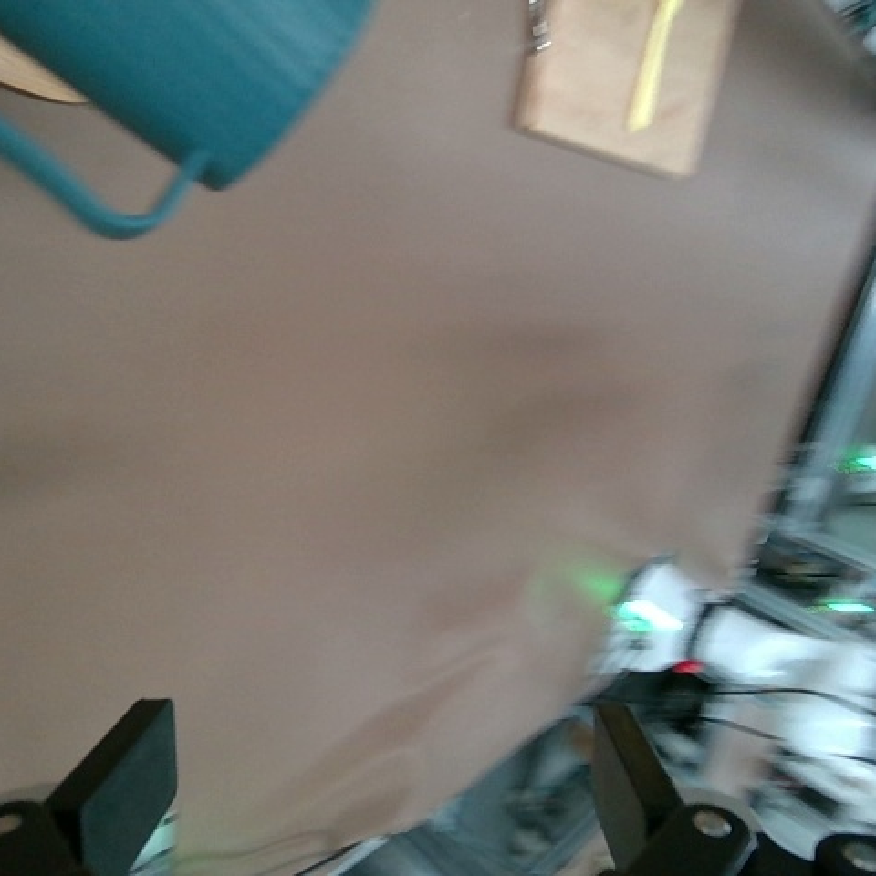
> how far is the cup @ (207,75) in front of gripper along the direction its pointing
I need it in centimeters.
Approx. 2.5 cm
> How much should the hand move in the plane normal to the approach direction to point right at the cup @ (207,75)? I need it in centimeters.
Left: 4.6 cm, up: 15.3 cm
